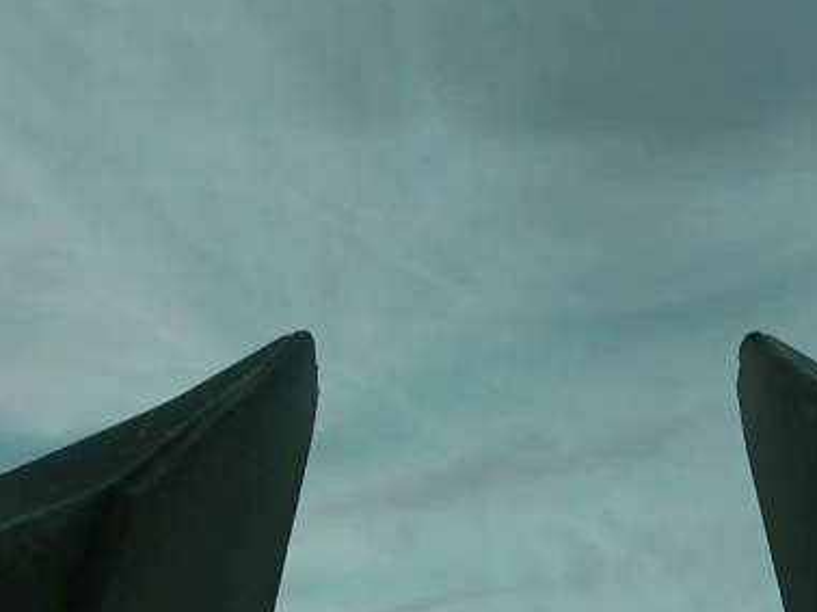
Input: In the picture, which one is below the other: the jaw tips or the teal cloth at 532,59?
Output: the jaw tips
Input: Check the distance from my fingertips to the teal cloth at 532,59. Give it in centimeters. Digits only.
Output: 6.1
